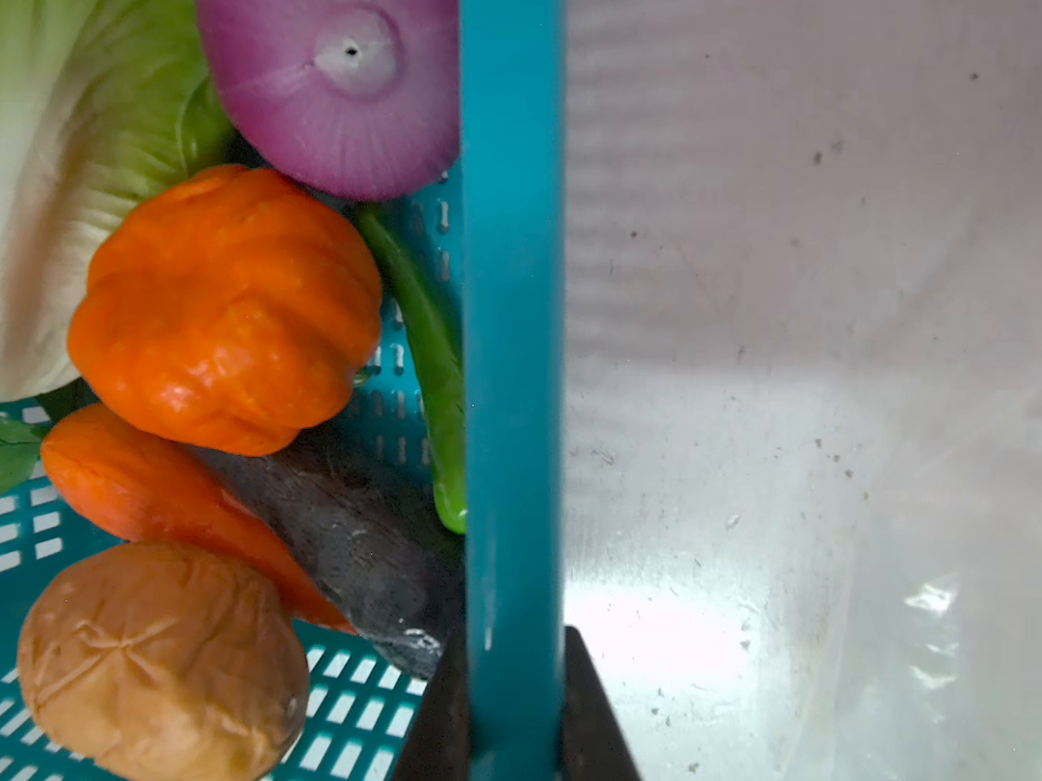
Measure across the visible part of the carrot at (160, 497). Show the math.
Real span ~ 9.4 cm
Edge pixels: (45, 436), (308, 575)
Span in the image = sqrt((308 - 45)**2 + (575 - 436)**2) = 297 px
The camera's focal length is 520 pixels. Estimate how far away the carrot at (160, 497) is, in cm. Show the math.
Depth = focal length * real span / span in the image = 520 * 9.4 / 297 = 16.5 cm
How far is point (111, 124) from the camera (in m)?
0.138
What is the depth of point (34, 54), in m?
0.126
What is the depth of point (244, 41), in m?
0.122
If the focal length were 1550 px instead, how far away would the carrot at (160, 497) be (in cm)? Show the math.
Depth = focal length * real span / span in the image = 1550 * 9.4 / 297 = 49.1 cm
